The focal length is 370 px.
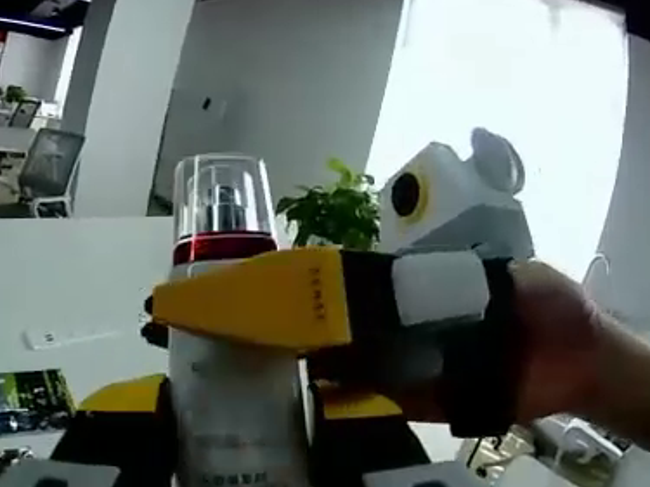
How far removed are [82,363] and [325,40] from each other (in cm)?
293.3

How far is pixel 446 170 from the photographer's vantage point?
164 millimetres

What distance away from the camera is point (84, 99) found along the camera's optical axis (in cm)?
222.6

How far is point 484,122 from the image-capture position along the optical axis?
2.233 meters

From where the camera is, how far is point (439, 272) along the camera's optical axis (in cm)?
10.9

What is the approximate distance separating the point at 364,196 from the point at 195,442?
1064 mm

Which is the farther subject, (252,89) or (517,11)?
(252,89)

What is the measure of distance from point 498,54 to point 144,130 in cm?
283.8

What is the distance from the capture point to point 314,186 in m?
2.834

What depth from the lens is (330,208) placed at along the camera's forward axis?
107.4cm

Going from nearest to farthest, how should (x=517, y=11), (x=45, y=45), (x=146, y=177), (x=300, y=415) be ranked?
(x=300, y=415)
(x=517, y=11)
(x=146, y=177)
(x=45, y=45)

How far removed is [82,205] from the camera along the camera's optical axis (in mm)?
2454

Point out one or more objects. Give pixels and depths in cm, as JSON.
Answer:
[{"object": "potted plant", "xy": [337, 210], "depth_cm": 106.3}, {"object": "white pump bottle", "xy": [233, 408], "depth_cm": 8.7}, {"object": "small dark packet", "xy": [16, 401], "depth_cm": 31.6}]

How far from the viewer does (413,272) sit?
10.6 cm

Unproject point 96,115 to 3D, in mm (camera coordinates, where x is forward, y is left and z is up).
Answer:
(2256, 1705, 979)

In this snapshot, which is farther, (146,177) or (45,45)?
(45,45)

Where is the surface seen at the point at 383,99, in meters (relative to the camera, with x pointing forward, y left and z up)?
(2.527, -0.468, 1.033)

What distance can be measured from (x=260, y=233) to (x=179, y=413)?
5.9cm
